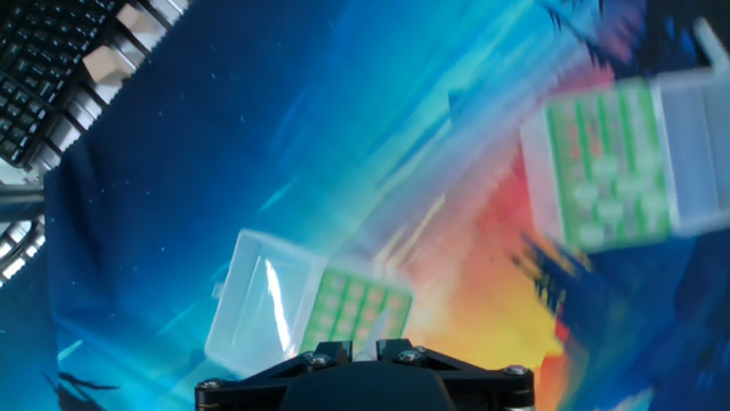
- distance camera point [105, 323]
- Close to 60.5 centimeters.
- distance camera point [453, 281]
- Close to 58.5 centimeters.
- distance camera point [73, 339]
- Close to 60.9 centimeters.
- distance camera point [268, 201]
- Close to 60.0 centimeters.
